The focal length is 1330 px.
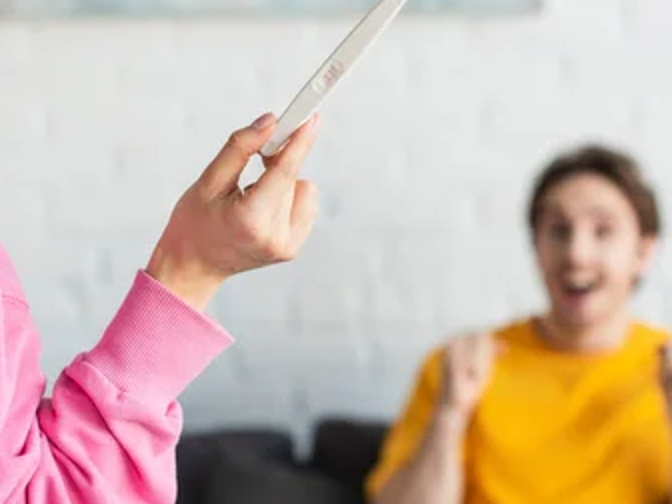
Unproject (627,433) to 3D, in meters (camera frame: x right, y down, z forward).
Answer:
(0.41, 0.26, 1.89)

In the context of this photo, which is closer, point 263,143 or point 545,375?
point 263,143

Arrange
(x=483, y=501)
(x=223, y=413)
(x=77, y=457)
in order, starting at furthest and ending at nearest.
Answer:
(x=223, y=413) > (x=483, y=501) > (x=77, y=457)

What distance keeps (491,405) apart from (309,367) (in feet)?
1.42

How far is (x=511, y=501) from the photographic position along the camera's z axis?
1.92 m

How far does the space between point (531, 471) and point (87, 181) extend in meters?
0.93

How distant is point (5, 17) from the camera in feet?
7.45

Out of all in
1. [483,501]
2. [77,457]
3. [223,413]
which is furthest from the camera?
[223,413]

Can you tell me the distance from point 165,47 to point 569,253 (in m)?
0.79

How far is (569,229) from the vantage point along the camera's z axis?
6.35 feet

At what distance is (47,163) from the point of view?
2.32 meters

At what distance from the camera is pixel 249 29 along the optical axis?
2220 millimetres

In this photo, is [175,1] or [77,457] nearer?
[77,457]

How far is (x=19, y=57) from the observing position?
2.29 meters

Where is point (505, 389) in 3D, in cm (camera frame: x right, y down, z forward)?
(25, 20, 197)

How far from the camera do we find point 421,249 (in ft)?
7.26

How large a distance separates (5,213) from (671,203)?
1137mm

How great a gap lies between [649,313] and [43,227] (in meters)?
1.05

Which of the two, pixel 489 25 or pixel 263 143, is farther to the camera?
pixel 489 25

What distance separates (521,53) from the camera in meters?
2.15

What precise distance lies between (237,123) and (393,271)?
0.36m

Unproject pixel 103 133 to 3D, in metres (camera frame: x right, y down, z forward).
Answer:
(-0.40, -0.20, 2.29)

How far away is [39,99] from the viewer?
230cm
